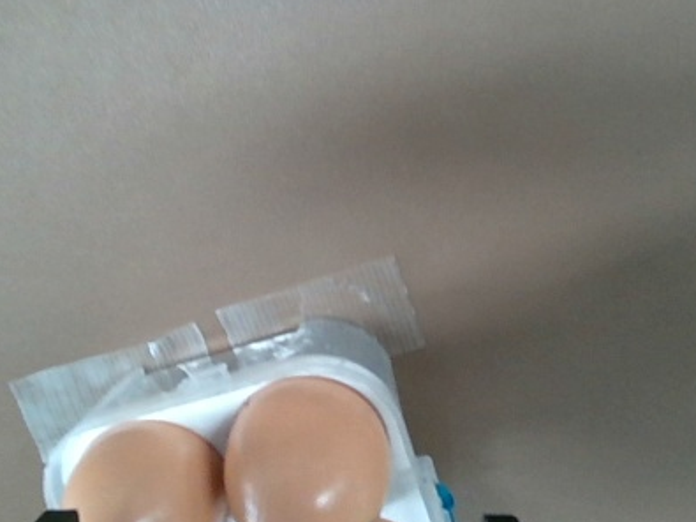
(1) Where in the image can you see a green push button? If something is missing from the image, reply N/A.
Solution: N/A
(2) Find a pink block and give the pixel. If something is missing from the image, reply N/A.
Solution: N/A
